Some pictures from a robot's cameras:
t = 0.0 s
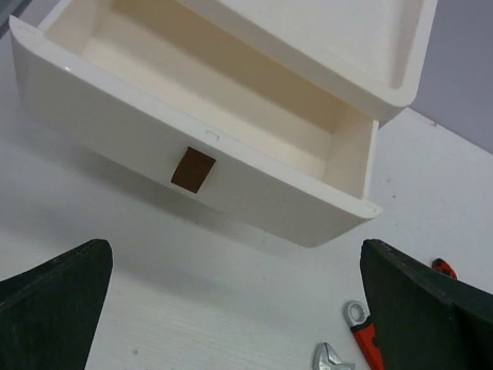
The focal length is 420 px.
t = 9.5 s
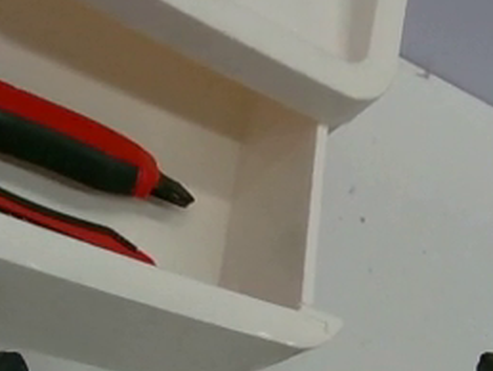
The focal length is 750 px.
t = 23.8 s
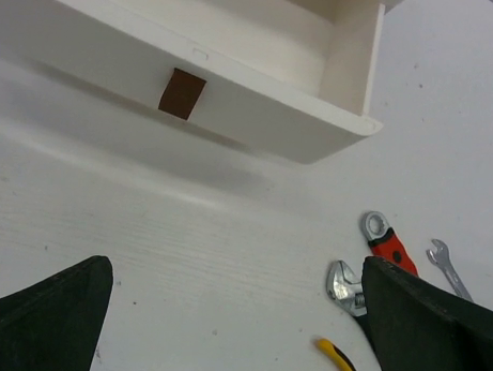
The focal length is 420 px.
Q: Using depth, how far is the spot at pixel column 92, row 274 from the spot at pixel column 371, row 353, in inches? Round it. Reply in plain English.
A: It comes to 14 in.
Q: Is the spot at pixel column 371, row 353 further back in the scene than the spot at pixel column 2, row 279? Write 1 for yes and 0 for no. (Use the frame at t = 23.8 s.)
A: 1
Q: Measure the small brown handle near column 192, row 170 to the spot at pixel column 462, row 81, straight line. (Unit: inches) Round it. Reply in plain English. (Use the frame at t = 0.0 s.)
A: I get 23 in.
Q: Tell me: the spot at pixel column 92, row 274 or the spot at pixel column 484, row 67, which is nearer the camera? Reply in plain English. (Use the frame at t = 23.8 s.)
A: The spot at pixel column 92, row 274.
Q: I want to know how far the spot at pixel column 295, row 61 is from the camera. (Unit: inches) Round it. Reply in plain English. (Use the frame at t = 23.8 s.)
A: The depth is 14 in.
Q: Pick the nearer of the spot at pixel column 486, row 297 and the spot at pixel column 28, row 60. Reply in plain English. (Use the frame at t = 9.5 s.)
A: It's the spot at pixel column 28, row 60.
